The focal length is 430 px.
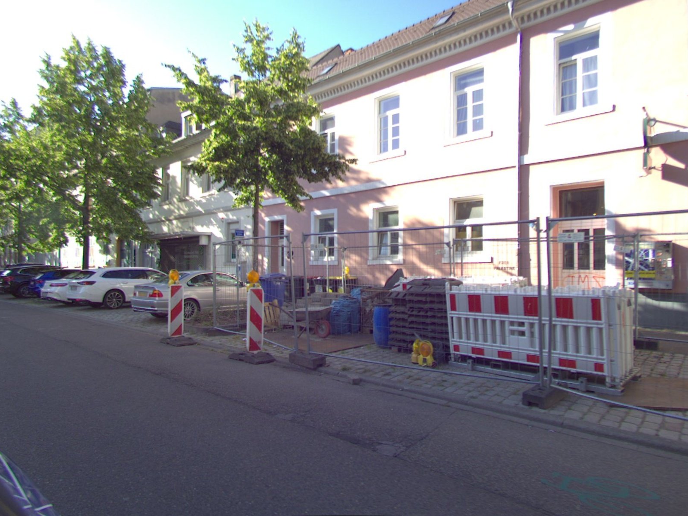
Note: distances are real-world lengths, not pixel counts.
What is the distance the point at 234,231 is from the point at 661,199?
49.7ft

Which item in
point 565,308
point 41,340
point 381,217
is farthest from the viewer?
point 381,217

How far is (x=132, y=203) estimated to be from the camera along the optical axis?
2072 cm

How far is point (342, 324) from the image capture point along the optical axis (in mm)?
9166

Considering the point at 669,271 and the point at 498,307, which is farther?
the point at 669,271

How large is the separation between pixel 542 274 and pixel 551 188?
2.22m

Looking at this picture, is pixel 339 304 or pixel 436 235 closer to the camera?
pixel 339 304

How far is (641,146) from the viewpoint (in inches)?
386

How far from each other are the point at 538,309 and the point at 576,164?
6936 millimetres

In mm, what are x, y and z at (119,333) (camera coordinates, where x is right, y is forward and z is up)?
(-5316, 10217, -1738)

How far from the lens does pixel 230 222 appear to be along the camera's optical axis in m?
20.8

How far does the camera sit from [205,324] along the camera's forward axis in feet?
32.9

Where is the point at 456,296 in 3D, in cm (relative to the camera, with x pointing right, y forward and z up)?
(163, 621, -54)

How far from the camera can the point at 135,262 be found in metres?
28.1

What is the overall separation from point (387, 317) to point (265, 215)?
1255 cm

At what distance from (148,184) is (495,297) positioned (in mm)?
21290

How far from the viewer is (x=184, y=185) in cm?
2445

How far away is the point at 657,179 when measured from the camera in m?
9.60

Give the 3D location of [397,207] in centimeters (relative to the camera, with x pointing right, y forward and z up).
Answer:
(180, 1448, 168)

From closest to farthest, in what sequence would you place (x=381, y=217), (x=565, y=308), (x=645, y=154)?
1. (x=565, y=308)
2. (x=645, y=154)
3. (x=381, y=217)

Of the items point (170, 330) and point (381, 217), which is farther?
point (381, 217)

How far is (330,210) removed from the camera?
16.4 meters

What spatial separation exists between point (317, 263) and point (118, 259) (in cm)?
2023
